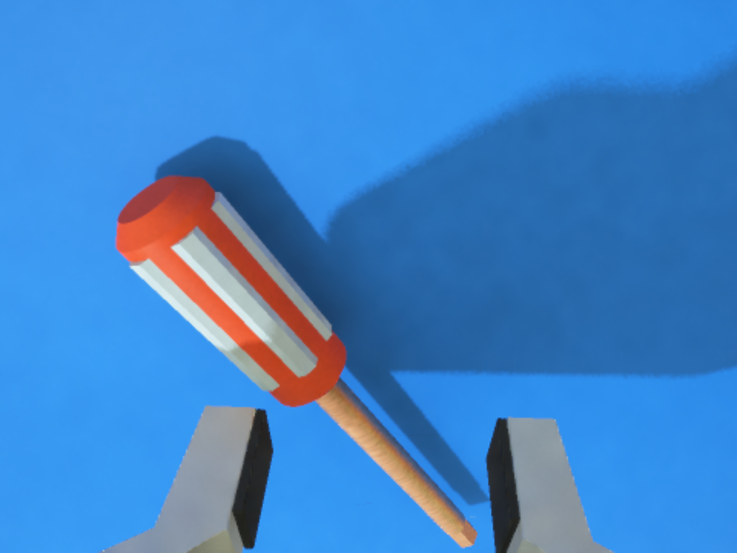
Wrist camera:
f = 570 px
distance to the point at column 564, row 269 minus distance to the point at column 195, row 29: 1.0 in
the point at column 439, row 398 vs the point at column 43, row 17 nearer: the point at column 43, row 17
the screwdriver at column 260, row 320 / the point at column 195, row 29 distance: 1.8 in
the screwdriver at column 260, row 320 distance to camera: 3.8 in
